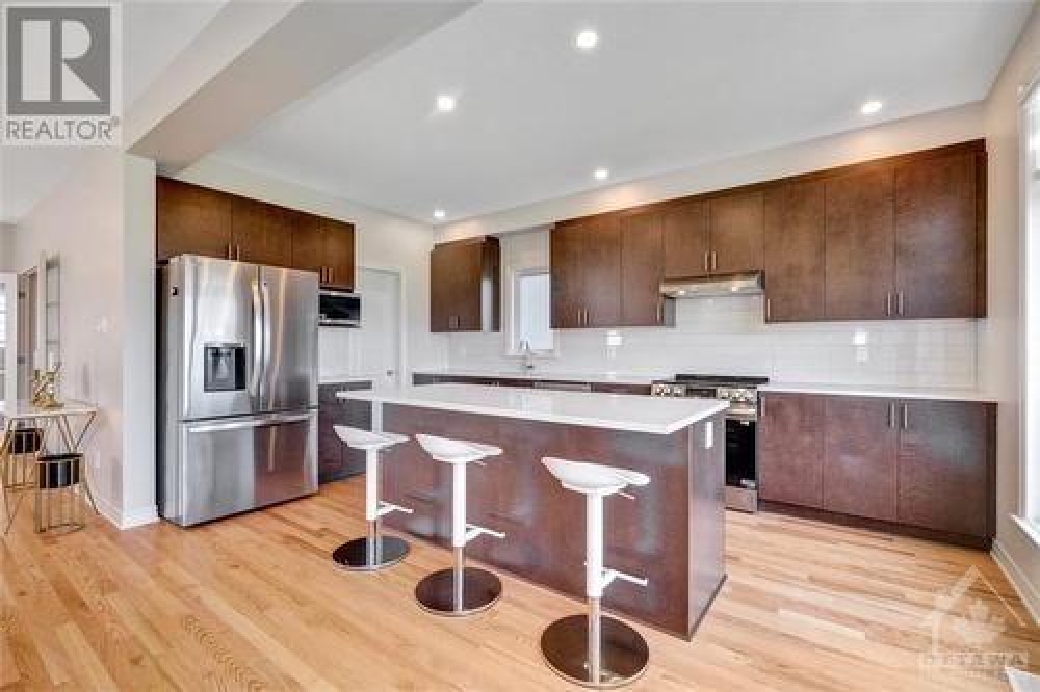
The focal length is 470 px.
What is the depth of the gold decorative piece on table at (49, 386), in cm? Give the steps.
Edges: (47, 367), (47, 408)
Actual size ≈ 31.6 cm
Size in the image = 408 − 367 = 41 px
Distance = focal length × actual size ÷ size in the image = 470 × 31.6 ÷ 41 = 362.2 cm
